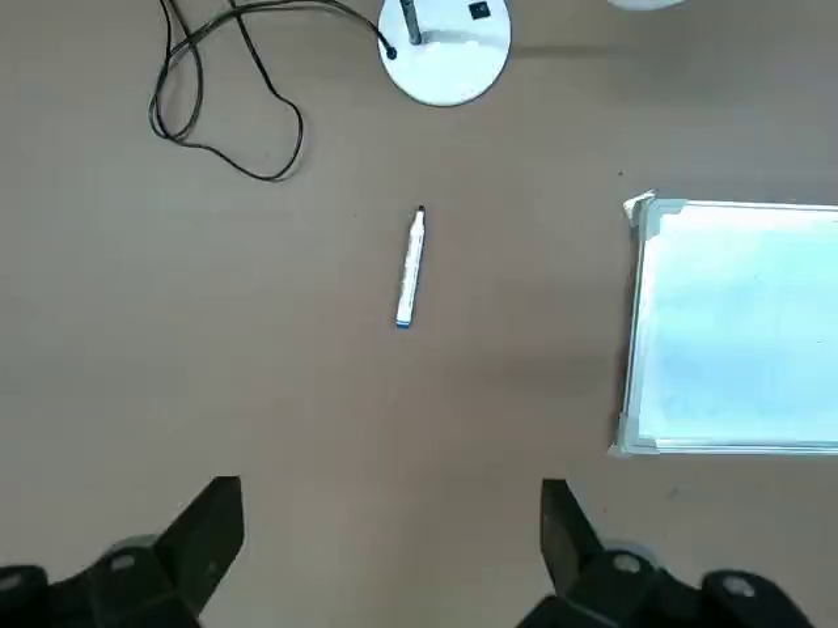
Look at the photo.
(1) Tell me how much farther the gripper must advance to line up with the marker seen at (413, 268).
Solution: 0.418 meters
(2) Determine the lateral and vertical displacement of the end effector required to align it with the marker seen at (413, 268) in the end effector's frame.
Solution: 0.008 meters to the left, 0.056 meters up
